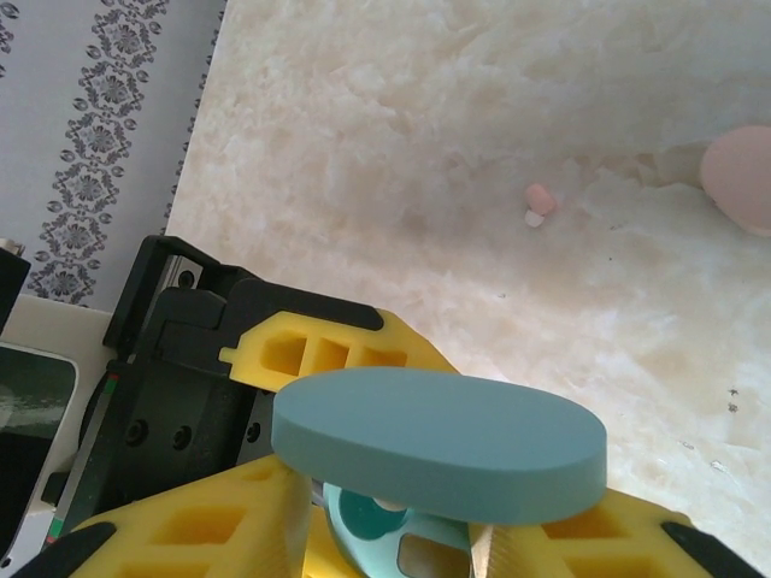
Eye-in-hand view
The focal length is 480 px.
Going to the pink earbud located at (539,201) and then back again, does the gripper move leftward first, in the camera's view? no
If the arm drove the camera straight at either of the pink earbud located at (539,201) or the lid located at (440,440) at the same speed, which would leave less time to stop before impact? the lid
